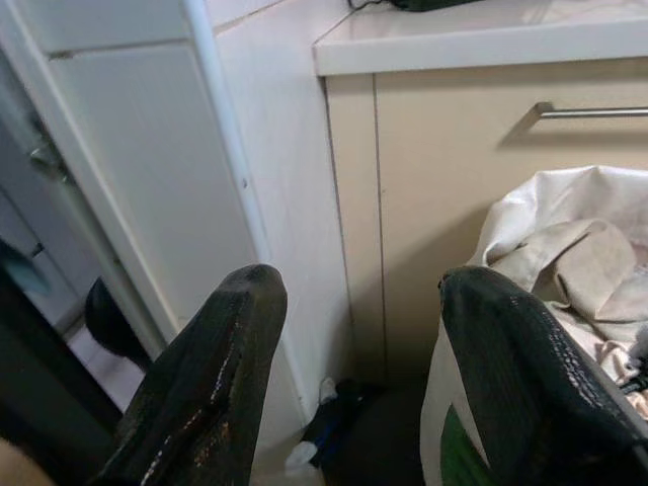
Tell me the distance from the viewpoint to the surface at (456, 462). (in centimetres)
38.6 cm.
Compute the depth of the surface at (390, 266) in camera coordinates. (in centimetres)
62.7 cm.
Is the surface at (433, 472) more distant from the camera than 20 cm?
Yep.
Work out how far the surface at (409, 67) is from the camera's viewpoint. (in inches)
17.2 in.
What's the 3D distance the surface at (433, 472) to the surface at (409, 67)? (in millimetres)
437 mm.
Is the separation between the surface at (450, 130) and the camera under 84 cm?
Yep.
